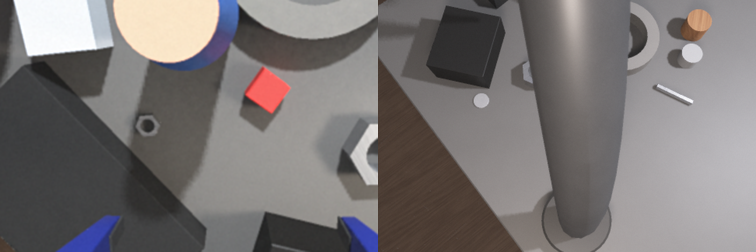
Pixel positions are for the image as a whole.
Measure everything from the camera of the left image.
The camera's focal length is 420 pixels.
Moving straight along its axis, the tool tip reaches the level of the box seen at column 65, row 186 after 3.8 in.
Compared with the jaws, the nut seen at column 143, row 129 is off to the left.
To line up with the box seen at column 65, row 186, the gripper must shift left.
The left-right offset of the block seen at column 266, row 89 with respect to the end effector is 0.8 in to the right.
